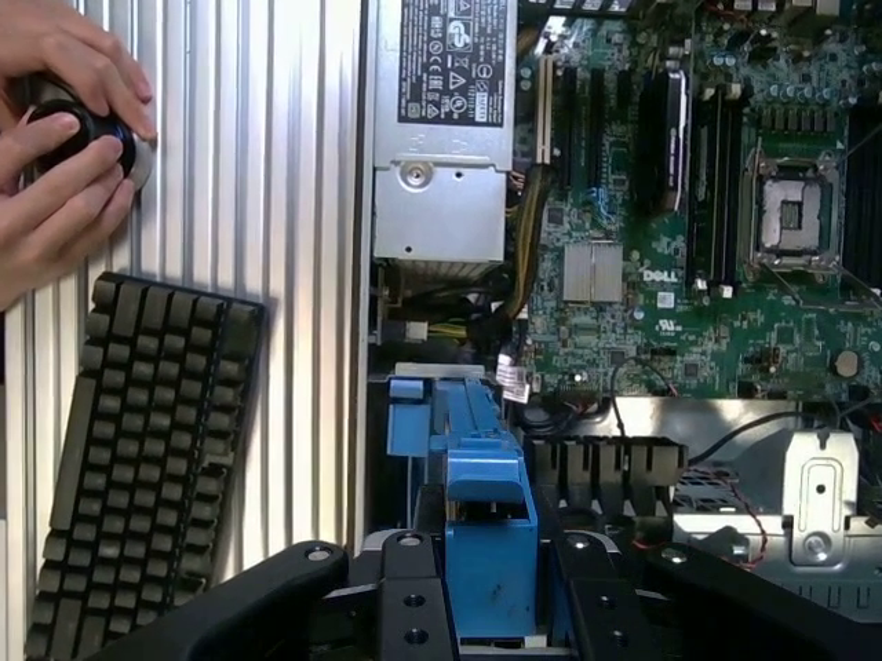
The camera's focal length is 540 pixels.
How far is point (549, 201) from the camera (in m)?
0.411
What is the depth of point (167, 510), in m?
0.397
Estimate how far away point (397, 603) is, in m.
0.084
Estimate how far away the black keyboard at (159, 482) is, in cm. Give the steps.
Physical size ≈ 12.1 cm
Opposite edges: (61, 464), (223, 494)
Size in the image = sqrt((223 - 61)^2 + (494 - 464)^2) = 165 px
Distance = focal length * physical size / size in the image = 540 * 12.1 / 165 = 39.6 cm
